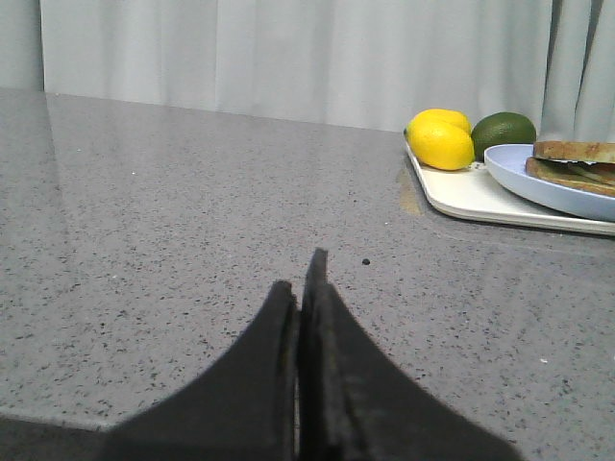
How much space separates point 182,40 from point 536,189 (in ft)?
1.843

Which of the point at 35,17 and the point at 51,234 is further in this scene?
the point at 35,17

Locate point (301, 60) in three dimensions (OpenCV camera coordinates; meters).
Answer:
(-0.011, -0.233, 0.738)

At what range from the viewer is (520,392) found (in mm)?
230

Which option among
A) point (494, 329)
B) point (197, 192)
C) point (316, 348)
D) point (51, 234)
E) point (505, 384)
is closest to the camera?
point (316, 348)

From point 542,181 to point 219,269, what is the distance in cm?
30.4

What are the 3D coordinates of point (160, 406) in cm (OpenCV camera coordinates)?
(-2.0, 2.7, 6.4)

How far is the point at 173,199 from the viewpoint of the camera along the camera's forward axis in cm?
42.0

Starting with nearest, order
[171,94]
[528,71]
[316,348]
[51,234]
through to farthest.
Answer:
1. [316,348]
2. [51,234]
3. [528,71]
4. [171,94]

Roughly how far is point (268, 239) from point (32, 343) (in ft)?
0.561

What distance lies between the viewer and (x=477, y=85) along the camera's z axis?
2.407 ft

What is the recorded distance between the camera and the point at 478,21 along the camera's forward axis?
697 mm

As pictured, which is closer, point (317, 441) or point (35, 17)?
point (317, 441)

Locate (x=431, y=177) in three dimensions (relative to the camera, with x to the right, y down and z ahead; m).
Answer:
(0.144, -0.037, 0.548)

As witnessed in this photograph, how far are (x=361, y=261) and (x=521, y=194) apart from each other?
0.217m

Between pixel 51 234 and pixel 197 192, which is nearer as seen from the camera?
pixel 51 234

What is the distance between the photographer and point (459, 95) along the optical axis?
0.742 m

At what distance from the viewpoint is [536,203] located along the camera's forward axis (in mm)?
491

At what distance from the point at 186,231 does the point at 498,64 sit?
1.875 ft

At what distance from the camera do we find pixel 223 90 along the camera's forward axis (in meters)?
0.762

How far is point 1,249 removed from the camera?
31.4 centimetres

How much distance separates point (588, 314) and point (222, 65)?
61.8cm

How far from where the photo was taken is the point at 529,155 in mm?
586
